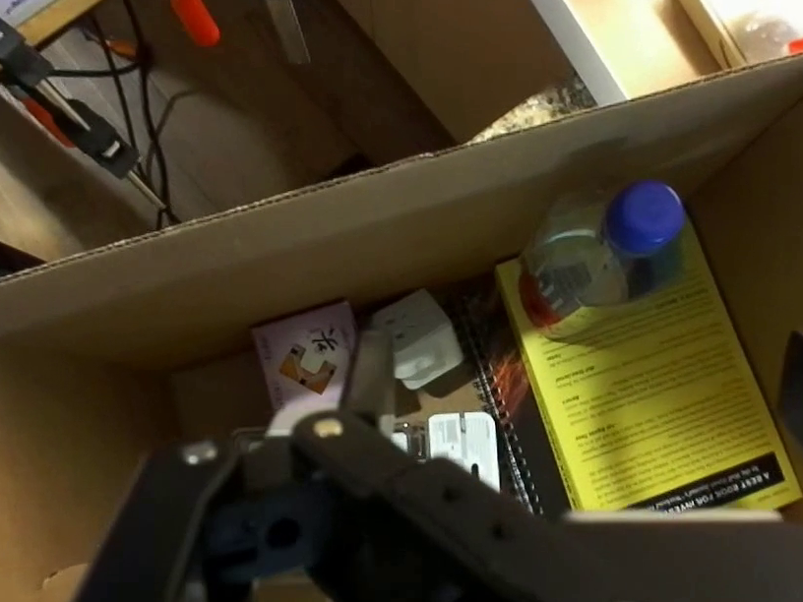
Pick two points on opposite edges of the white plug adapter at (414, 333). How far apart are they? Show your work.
Actual size ≈ 5.7 cm
Edges: (397, 302), (437, 376)
Apparent size = √((437 − 397)² + (376 − 302)²) = 84 px
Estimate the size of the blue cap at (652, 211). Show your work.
Actual size ≈ 3.4 cm
Edges: (610, 241), (676, 194)
Apparent size = √((676 − 610)² + (241 − 194)²) = 81 px
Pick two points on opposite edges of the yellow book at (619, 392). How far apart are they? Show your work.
Actual size ≈ 14.2 cm
Edges: (543, 418), (742, 351)
Apparent size = √((742 − 543)² + (418 − 351)²) = 210 px
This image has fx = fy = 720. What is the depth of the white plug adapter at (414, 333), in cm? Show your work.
Distance = focal length × actual size / apparent size = 720 × 5.7 / 84 = 48.9 cm
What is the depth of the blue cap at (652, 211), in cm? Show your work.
Distance = focal length × actual size / apparent size = 720 × 3.4 / 81 = 30.2 cm
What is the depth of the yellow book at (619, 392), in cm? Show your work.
Distance = focal length × actual size / apparent size = 720 × 14.2 / 210 = 48.7 cm
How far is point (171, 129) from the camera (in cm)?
140.8
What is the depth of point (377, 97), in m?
1.44
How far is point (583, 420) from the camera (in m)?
0.47
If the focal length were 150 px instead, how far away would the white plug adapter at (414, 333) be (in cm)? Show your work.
Distance = focal length × actual size / apparent size = 150 × 5.7 / 84 = 10.2 cm
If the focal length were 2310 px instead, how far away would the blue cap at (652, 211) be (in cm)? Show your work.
Distance = focal length × actual size / apparent size = 2310 × 3.4 / 81 = 97.0 cm
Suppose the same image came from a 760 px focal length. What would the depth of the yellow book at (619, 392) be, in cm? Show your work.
Distance = focal length × actual size / apparent size = 760 × 14.2 / 210 = 51.4 cm
